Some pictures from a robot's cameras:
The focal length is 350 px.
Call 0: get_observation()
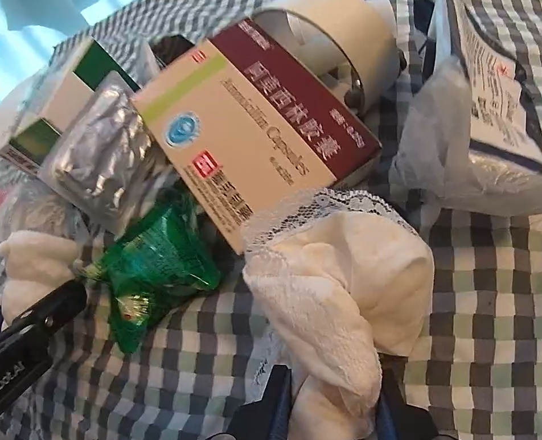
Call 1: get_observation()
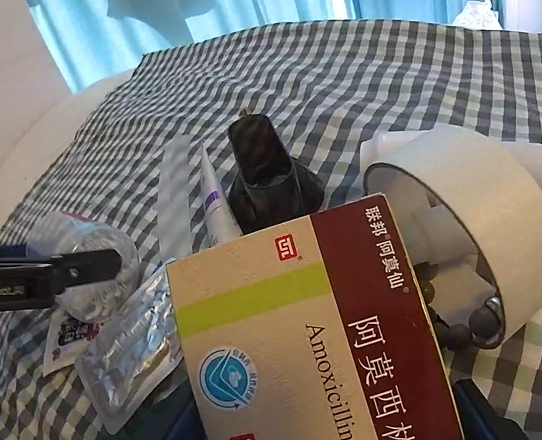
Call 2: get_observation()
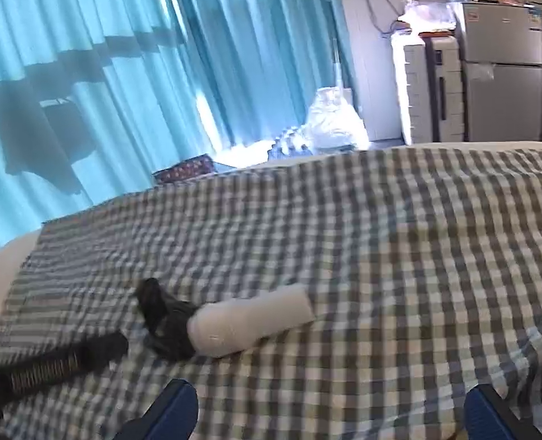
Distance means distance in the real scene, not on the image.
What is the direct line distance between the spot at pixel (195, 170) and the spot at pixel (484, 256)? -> 1722 mm.
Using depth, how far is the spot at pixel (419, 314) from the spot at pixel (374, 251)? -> 78 mm.
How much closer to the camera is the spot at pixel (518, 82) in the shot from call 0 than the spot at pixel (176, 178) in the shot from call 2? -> 1645 mm.
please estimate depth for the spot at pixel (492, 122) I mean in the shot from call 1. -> 201 mm.
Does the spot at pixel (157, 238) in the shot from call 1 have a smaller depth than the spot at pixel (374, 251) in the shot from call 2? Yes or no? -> Yes.
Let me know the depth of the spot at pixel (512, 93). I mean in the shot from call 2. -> 1284 mm.
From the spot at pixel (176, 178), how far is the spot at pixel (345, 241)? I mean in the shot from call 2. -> 1573 mm.
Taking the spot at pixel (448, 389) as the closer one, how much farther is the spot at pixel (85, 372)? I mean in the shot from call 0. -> 68 mm.
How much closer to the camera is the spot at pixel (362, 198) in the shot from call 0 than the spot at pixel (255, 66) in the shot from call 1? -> 263 mm.
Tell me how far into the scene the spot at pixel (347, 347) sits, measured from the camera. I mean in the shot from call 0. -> 88 mm.
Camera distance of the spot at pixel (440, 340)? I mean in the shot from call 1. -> 117 mm.
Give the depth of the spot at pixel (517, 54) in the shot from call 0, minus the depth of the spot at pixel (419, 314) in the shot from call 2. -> -65 mm.
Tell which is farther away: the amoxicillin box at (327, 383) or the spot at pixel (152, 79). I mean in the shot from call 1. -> The spot at pixel (152, 79).
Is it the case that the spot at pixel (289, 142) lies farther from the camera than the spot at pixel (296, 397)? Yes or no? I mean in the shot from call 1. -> Yes.
